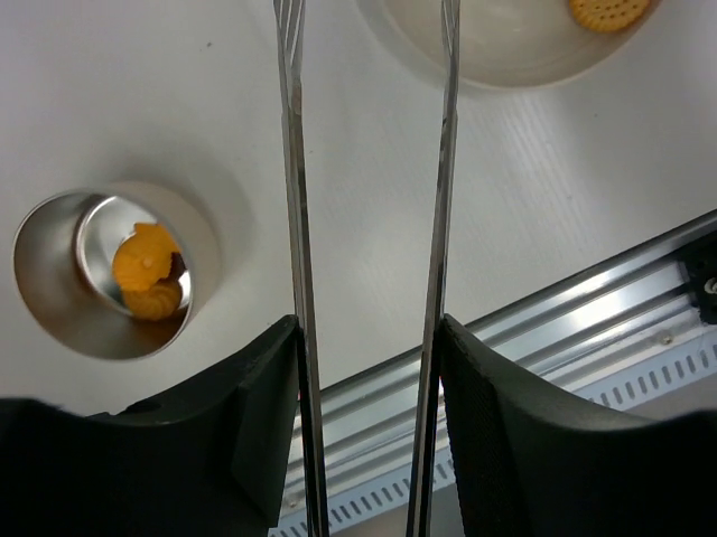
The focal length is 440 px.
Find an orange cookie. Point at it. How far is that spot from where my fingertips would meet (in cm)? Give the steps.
Where the fingertips would meet: pixel (367, 325), depth ≈ 14.9 cm
Orange cookie: pixel (611, 17), depth ≈ 26.8 cm
Ahead = object depth − fingertip depth = 26.8 − 14.9 = 11.9 cm
Right of the fingertips ≈ 15.2 cm
Down from the fingertips ≈ -17.6 cm
Distance = √(ahead² + right² + down²) = √(11.9² + 15.2² + (-17.6)²) = 26.1 cm
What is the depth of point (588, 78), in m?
0.30
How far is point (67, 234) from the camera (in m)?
0.31
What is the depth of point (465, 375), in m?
0.10
